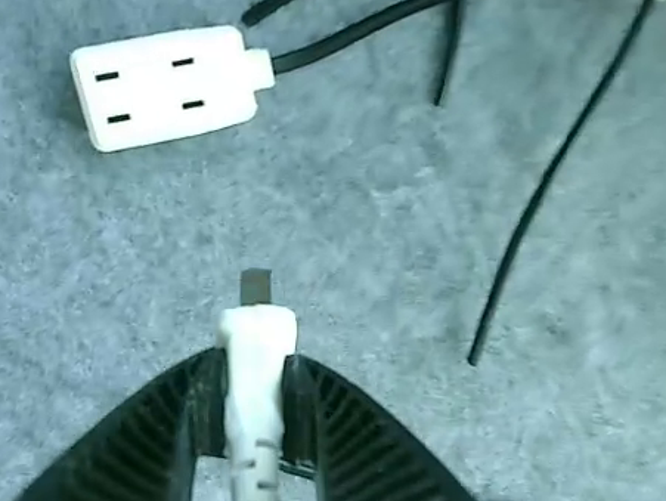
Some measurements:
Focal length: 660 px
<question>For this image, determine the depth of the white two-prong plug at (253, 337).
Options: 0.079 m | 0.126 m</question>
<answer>0.126 m</answer>
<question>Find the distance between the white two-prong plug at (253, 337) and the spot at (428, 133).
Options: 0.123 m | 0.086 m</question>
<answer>0.123 m</answer>
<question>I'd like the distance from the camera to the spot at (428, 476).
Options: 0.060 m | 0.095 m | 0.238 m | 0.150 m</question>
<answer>0.095 m</answer>
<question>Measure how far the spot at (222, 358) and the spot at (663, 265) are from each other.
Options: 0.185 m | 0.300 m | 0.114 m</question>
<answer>0.185 m</answer>
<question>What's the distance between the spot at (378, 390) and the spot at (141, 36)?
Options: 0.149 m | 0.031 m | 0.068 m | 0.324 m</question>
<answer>0.149 m</answer>
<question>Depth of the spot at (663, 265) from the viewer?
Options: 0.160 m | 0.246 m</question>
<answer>0.246 m</answer>
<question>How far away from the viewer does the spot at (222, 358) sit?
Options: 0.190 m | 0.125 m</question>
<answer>0.125 m</answer>
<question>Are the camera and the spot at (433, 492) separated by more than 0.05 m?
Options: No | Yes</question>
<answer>Yes</answer>
